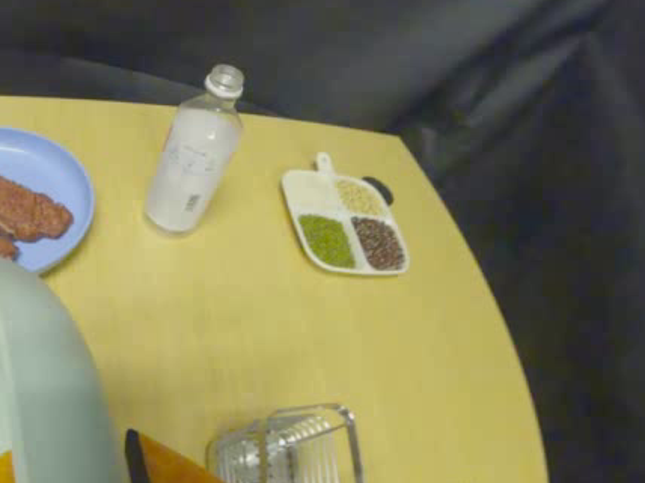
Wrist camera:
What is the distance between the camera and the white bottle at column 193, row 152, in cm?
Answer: 39.3
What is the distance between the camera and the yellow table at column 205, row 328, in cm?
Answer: 42.3
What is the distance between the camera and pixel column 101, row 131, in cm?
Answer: 52.1
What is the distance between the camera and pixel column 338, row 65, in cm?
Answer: 75.4
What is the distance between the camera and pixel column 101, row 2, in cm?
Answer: 54.7
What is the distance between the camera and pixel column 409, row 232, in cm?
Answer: 67.5
